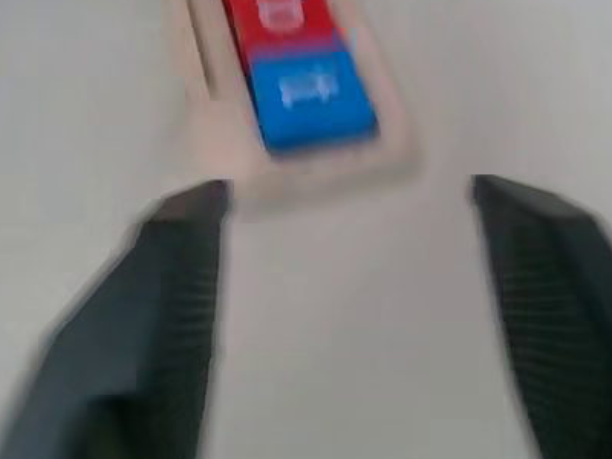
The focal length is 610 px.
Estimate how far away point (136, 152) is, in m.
0.19
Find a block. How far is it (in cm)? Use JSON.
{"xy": [309, 95], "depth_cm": 18.9}
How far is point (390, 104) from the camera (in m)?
0.20
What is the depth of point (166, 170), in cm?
18.5
